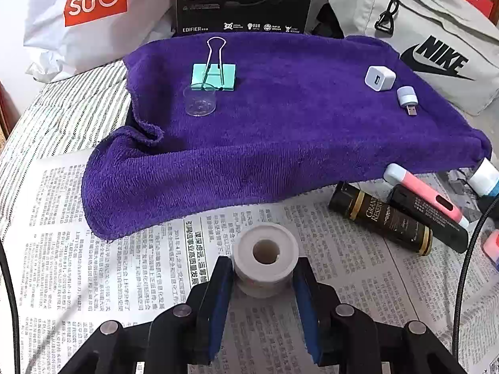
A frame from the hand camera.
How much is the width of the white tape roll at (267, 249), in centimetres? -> 2.8 centimetres
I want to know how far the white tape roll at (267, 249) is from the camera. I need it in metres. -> 0.113 metres
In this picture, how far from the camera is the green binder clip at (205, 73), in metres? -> 0.204 metres
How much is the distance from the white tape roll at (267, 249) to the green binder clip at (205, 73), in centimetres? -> 17.9 centimetres
